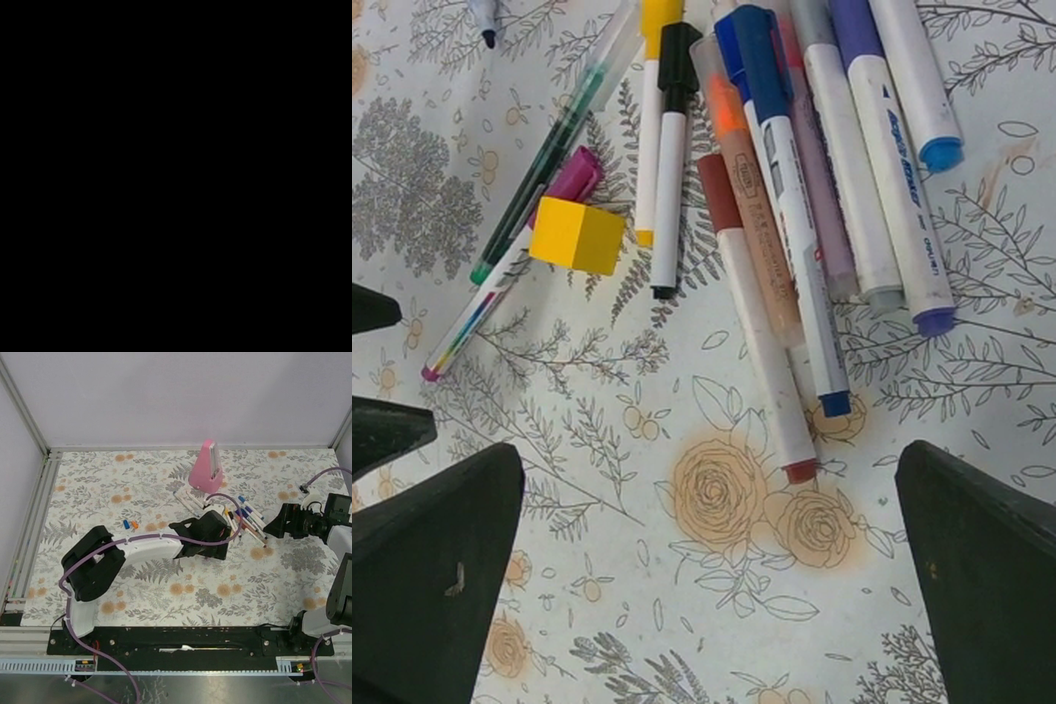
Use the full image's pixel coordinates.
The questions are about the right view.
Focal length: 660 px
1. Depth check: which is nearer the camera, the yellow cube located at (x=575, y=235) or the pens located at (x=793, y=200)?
The pens.
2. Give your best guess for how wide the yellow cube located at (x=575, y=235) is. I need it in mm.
35 mm.
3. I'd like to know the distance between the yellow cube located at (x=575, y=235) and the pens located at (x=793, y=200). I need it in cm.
9.0 cm.
